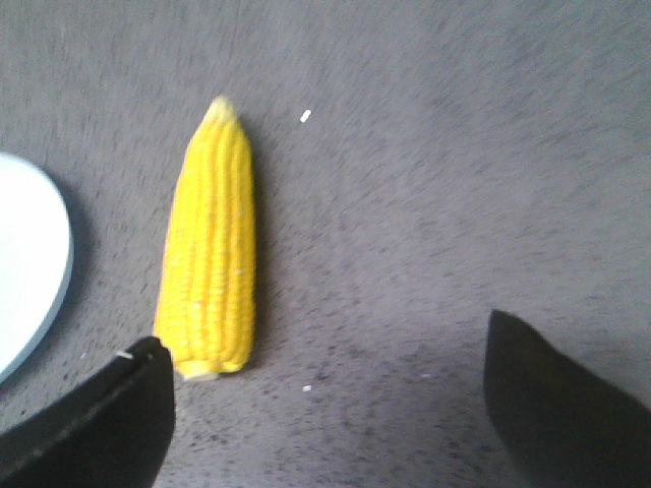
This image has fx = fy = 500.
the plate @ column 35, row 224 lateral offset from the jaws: Left by 19.4 centimetres.
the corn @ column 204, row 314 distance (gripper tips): 14.7 centimetres.
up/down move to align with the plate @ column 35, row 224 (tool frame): Down by 4.1 centimetres.
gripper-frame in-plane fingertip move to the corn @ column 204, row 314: Left by 6.2 centimetres, down by 5.5 centimetres.
